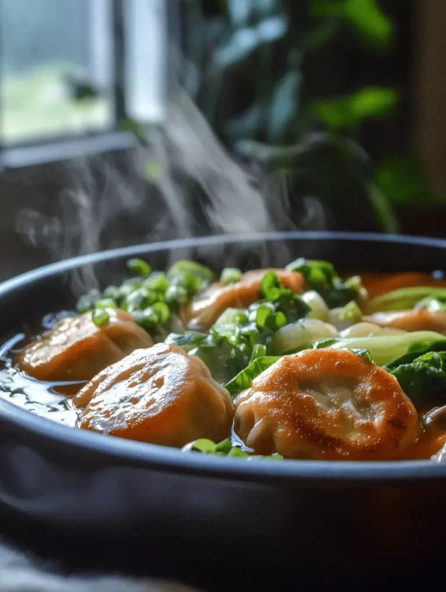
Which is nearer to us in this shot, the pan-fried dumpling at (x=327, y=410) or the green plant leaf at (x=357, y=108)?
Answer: pan-fried dumpling
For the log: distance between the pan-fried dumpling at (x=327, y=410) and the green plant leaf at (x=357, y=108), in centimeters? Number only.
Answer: 58.1
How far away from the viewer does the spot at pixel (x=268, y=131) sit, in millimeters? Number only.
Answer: 898
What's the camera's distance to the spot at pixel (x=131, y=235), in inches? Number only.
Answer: 34.5
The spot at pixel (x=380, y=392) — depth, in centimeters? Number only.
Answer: 36.9
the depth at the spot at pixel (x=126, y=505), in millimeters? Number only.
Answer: 319
